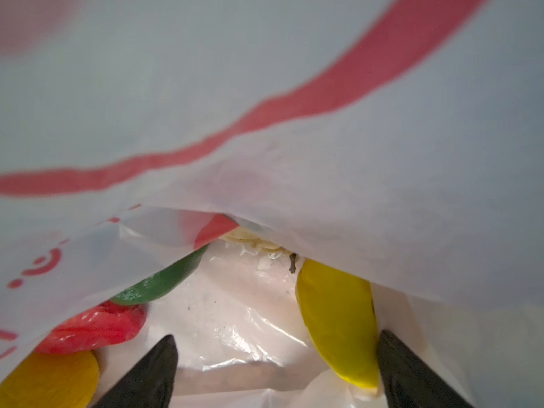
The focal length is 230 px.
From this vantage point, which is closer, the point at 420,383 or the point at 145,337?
the point at 420,383

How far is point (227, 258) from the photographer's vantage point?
17.0cm

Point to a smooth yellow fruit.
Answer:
[341, 325]

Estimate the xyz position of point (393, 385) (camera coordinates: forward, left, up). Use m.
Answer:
(0.078, -0.043, -0.060)

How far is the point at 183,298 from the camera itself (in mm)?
172

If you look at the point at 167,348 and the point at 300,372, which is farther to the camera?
the point at 300,372

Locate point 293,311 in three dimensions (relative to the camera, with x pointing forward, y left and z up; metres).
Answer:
(0.162, -0.015, -0.072)

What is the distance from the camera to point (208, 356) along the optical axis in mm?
168

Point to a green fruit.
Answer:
(160, 282)

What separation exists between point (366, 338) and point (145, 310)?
0.16 metres

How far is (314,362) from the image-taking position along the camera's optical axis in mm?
158

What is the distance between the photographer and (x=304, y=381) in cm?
15.8

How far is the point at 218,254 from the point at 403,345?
0.412 ft

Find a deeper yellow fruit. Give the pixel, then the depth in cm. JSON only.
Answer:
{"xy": [48, 381], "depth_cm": 13.9}

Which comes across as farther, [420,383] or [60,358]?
[60,358]

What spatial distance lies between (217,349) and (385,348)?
12.8 cm

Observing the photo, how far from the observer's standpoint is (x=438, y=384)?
0.211ft

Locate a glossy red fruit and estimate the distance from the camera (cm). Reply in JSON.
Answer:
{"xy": [101, 328], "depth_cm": 14.6}

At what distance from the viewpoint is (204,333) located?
0.17 m

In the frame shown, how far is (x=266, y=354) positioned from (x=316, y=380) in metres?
0.04

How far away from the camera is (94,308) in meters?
0.14
